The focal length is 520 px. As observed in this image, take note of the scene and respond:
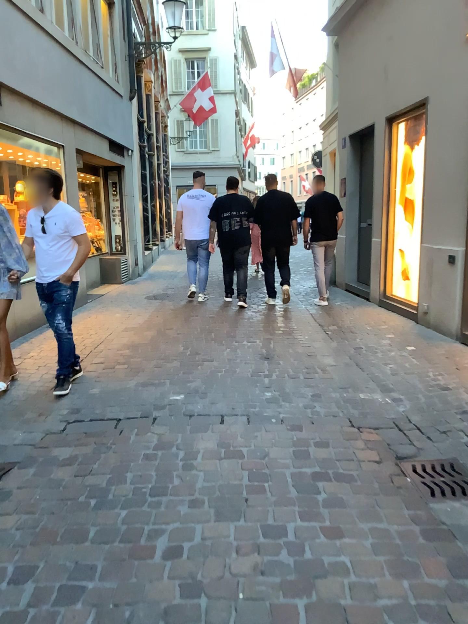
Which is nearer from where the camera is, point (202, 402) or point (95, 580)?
point (95, 580)

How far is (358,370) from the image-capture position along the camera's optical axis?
4.36m

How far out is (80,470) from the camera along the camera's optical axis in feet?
8.84

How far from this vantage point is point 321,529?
2105 millimetres

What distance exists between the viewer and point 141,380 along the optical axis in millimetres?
4098

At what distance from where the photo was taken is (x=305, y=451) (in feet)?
9.11

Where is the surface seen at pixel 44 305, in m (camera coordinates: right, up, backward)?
(-1.41, 0.00, -3.89)

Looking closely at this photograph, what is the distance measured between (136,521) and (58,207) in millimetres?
2504

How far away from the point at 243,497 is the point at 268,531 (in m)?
0.33

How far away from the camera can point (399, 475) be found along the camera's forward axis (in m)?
2.60

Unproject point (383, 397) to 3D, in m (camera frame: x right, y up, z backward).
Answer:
(1.07, -0.66, -3.72)

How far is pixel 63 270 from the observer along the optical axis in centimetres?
391

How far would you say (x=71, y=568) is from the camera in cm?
199

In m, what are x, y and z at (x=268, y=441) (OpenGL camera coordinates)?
(0.20, -0.76, -2.92)

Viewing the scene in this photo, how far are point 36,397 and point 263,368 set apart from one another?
1.81m

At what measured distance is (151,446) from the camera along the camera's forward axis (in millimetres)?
2832

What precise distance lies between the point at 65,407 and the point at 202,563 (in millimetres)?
1972

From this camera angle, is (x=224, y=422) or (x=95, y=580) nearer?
(x=95, y=580)

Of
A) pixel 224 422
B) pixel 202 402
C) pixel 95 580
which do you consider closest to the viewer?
pixel 95 580

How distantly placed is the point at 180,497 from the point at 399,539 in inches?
36.9

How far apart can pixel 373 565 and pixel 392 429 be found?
1.39 metres

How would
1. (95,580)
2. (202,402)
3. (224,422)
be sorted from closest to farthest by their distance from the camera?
(95,580), (224,422), (202,402)
